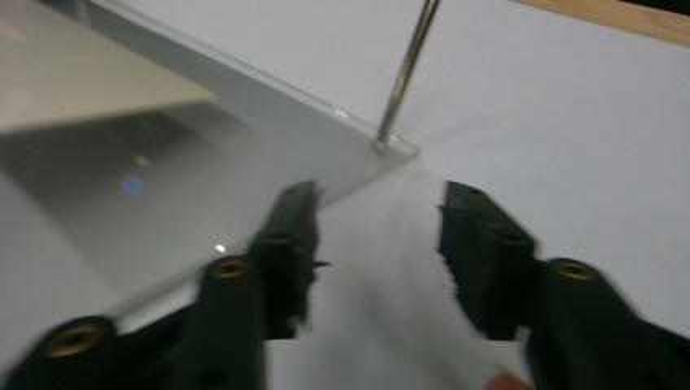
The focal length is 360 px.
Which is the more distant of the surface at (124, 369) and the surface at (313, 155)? the surface at (313, 155)
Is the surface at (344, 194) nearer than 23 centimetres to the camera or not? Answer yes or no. yes
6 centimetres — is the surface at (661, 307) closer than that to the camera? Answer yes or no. no
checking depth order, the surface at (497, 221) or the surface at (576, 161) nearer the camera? the surface at (497, 221)
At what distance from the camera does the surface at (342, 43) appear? 25 centimetres
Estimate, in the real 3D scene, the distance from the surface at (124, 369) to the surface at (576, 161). 19 centimetres
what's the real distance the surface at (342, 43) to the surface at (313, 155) 11 centimetres
